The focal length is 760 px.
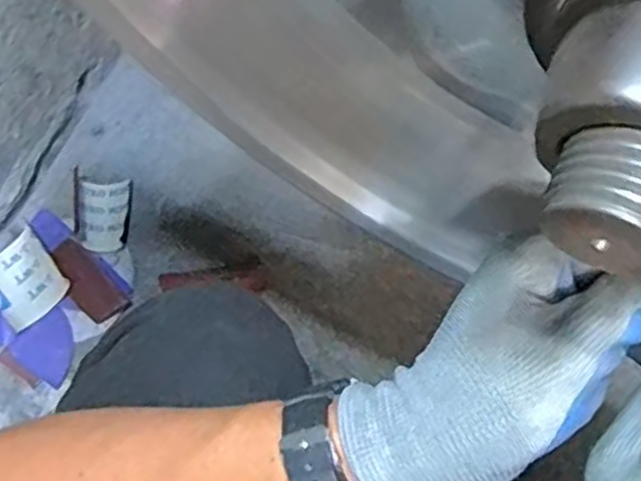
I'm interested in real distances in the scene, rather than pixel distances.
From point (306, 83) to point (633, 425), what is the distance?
24.4cm

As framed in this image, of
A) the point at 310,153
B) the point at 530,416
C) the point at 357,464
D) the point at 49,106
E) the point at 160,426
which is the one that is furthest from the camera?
the point at 49,106

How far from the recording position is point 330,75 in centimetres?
43.1

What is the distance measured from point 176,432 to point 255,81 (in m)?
0.190

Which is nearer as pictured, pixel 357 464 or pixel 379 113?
pixel 357 464

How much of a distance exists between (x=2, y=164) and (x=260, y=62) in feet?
1.719

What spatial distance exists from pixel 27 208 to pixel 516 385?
75.5cm

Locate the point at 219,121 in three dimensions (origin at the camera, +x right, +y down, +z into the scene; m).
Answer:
(-0.055, -0.065, 0.419)

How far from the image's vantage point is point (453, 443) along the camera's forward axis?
28.1cm

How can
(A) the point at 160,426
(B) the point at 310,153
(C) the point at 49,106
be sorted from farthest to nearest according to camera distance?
(C) the point at 49,106, (B) the point at 310,153, (A) the point at 160,426

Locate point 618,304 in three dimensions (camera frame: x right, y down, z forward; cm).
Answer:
(10.7, 2.3, 26.9)

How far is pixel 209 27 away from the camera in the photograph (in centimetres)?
39.3

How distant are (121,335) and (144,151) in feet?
1.769

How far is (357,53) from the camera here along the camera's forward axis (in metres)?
0.429

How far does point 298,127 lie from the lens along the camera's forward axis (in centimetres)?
43.4

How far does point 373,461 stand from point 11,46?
2.128ft

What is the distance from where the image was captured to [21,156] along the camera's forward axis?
2.828 ft

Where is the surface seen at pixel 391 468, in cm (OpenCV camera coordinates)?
(2.7, 8.8, 29.3)

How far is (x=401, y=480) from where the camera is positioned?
0.294 metres

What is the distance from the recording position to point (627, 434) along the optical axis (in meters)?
0.301

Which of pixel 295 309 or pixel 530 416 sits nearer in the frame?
pixel 530 416

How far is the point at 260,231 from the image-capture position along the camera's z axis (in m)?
0.906
